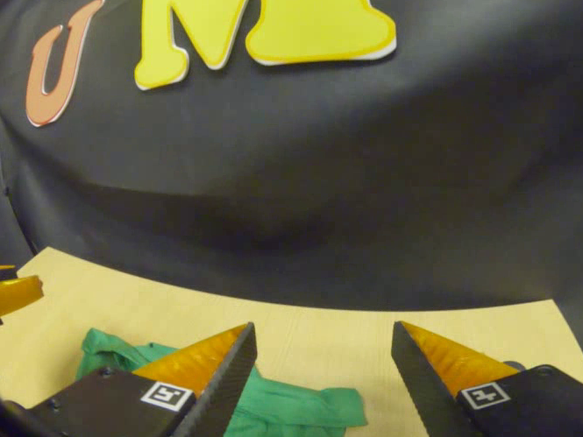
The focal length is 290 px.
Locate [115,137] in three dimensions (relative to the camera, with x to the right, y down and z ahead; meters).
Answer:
(-0.278, -0.137, 0.355)

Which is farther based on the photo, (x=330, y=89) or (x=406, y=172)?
(x=406, y=172)

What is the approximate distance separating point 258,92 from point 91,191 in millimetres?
408

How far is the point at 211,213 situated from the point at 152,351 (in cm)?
23.3

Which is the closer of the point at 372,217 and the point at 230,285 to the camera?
the point at 372,217

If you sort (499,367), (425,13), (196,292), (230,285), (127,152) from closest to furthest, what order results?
(499,367), (425,13), (127,152), (196,292), (230,285)

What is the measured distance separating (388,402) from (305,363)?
11.1cm

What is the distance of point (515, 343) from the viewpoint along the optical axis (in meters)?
0.246

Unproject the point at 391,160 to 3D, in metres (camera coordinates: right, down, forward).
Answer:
(0.097, -0.064, 0.258)

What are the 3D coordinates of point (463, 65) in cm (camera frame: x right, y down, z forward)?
(14.4, -15.1, 17.4)

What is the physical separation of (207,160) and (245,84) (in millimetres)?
116

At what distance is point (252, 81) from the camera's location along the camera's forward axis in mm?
255

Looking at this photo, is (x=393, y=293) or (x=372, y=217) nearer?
(x=372, y=217)

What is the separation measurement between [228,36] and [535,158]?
13.86 inches

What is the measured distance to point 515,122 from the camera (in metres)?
0.187

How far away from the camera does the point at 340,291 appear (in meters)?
0.389

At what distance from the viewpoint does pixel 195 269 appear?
46.9cm

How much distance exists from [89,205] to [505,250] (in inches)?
27.99

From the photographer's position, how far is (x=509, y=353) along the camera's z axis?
0.237 meters

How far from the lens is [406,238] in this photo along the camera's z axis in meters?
0.307

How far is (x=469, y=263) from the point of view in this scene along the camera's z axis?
29.7 cm

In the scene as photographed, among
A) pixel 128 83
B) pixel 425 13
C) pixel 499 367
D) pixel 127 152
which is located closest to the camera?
pixel 499 367

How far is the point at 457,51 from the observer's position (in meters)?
0.168
